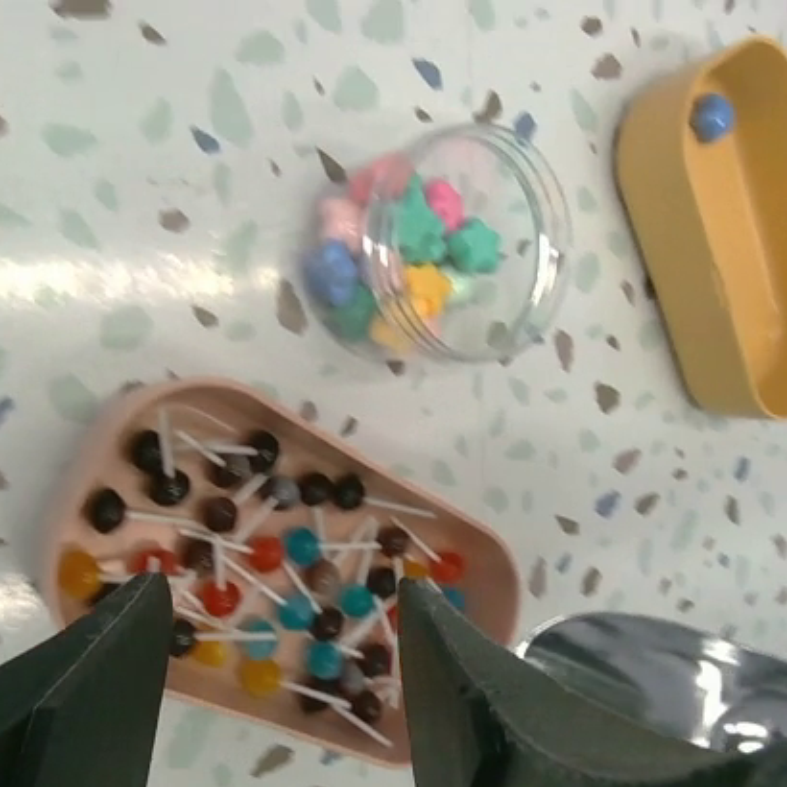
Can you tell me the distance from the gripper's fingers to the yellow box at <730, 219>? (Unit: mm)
The fingertips are 394mm from the yellow box at <730, 219>.
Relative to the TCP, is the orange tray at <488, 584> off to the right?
Yes.
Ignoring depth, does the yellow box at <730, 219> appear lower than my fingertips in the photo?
No.
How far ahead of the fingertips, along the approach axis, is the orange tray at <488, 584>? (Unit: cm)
Approximately 9.6cm.
